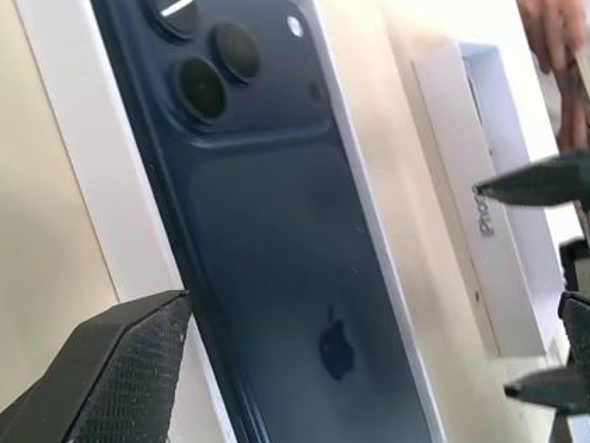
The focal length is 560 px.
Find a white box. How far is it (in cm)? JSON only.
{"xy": [464, 82], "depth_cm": 32.9}
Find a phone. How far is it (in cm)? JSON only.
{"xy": [219, 73], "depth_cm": 14.6}
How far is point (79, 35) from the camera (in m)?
0.118
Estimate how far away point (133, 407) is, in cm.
7.6
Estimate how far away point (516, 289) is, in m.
0.343
